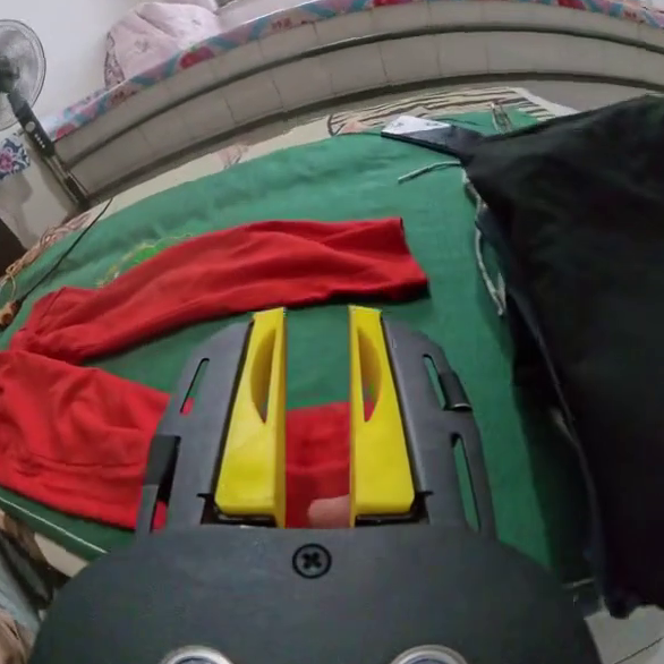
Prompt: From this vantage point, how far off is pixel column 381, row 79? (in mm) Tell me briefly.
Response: Looking through the camera, pixel column 381, row 79 is about 1102 millimetres away.

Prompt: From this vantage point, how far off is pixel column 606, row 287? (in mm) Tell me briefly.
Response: Looking through the camera, pixel column 606, row 287 is about 158 millimetres away.

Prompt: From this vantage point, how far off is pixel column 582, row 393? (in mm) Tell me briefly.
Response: Looking through the camera, pixel column 582, row 393 is about 152 millimetres away.

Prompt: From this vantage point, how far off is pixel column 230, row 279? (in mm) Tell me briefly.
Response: Looking through the camera, pixel column 230, row 279 is about 424 millimetres away.

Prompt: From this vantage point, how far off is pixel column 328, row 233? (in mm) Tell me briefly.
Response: Looking through the camera, pixel column 328, row 233 is about 415 millimetres away.

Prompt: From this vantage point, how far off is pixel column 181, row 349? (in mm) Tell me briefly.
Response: Looking through the camera, pixel column 181, row 349 is about 380 millimetres away.

